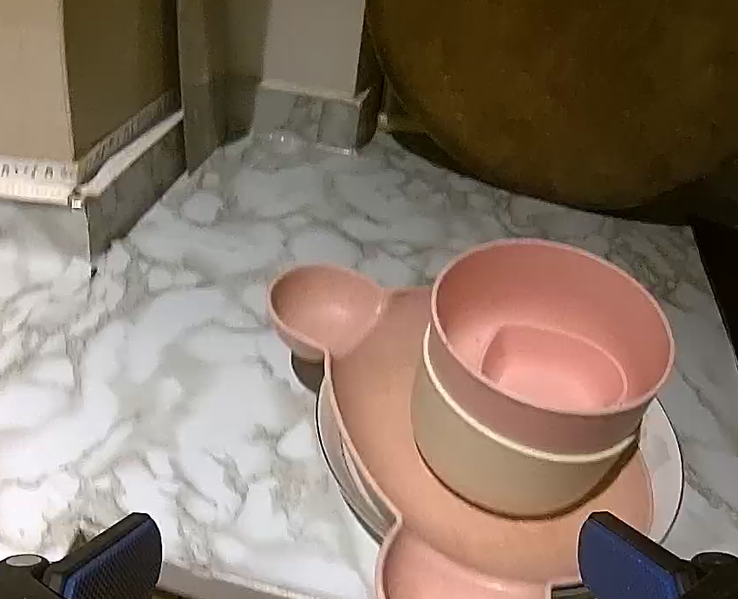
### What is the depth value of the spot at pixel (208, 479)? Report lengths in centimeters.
32.4 cm

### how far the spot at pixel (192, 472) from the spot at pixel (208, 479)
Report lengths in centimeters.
1.0 cm

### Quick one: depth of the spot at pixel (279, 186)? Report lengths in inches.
22.3 in

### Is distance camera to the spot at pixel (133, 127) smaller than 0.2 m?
Nope

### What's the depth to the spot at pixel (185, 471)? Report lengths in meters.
0.326 m

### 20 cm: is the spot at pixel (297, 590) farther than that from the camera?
Yep

